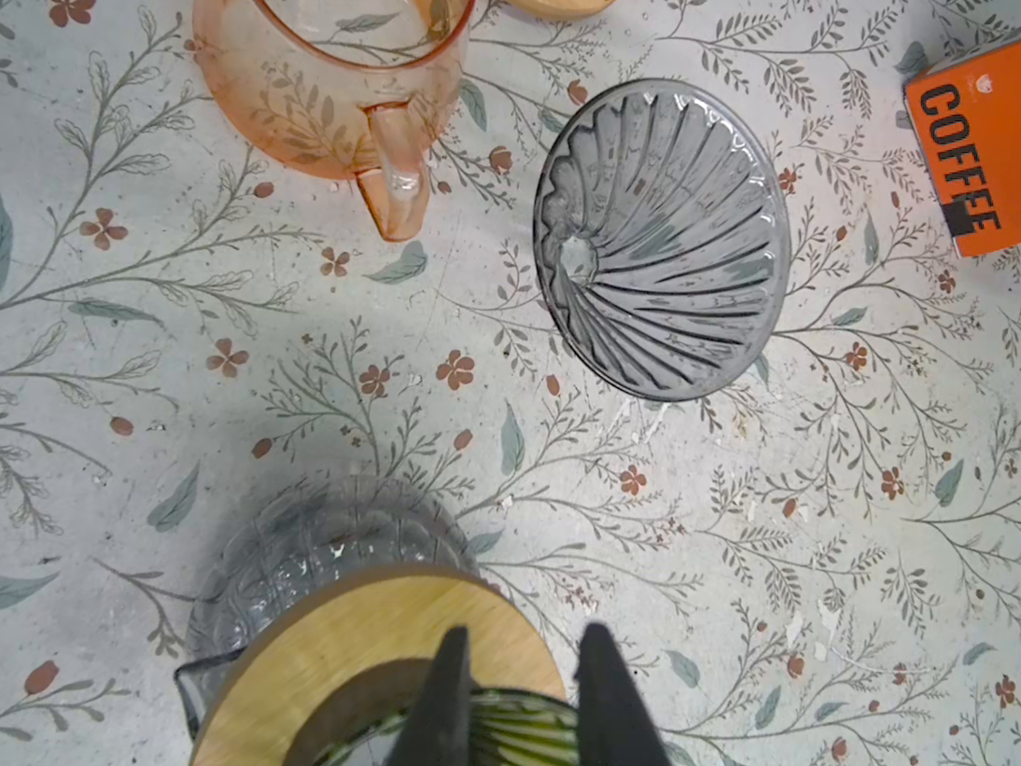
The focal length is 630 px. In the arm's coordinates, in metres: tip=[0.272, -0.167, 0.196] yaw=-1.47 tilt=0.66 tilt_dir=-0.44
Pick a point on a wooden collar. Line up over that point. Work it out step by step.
Wooden collar: pixel (305, 675)
Where the gripper would land: (354, 471)
Error right in the picture ≈ -0.025 m
Error up in the picture ≈ -0.029 m
Picture right, in the arm's axes = (cos(yaw), sin(yaw)) = (cos(-1.47), sin(-1.47)) = (0.101, -0.995)
Picture up, in the arm's axes = (-sin(yaw), cos(yaw)) = (0.995, 0.101)
Move = error right × picture right + error up × picture up = -0.025 × (0.101, -0.995) + (-0.029) × (0.995, 0.101) = (-0.031, 0.022) m
Goal = tip + move = (0.272, -0.167) + (-0.031, 0.022) = (0.241, -0.145) m
Length of the move = √((-0.031)² + 0.022²) = 0.038 m
Already lined up (within 0.02 m)? 0.038 ≥ 0.02, so no
